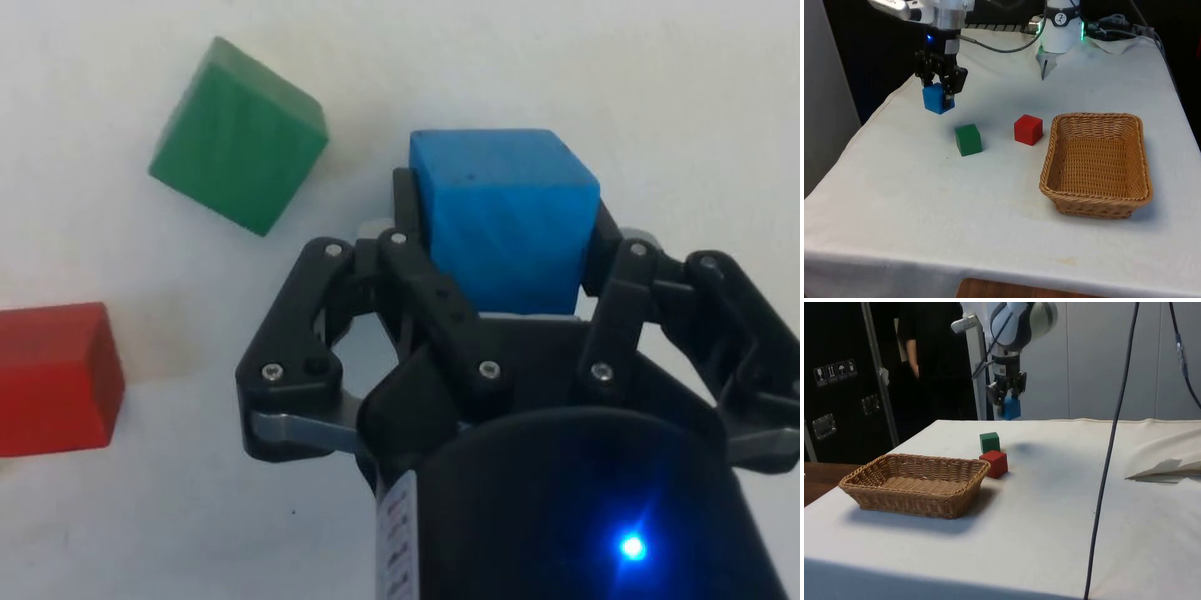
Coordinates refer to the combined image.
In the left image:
### How far does the camera sit from the surface at [690, 112]? Reply in plain English.
The distance from the camera to the surface at [690, 112] is 356 millimetres.

### How far does the camera sit from the surface at [701, 244]? Reply in plain English.
The z-distance from the camera to the surface at [701, 244] is 393 millimetres.

### I'd like the distance from the camera to the surface at [422, 94]. Reply in plain English.
The depth of the surface at [422, 94] is 333 millimetres.

### Next, the distance between the surface at [194, 404] and the surface at [653, 116]. Reply in plain English.
The estimated distance from the surface at [653, 116] to the surface at [194, 404] is 266 millimetres.

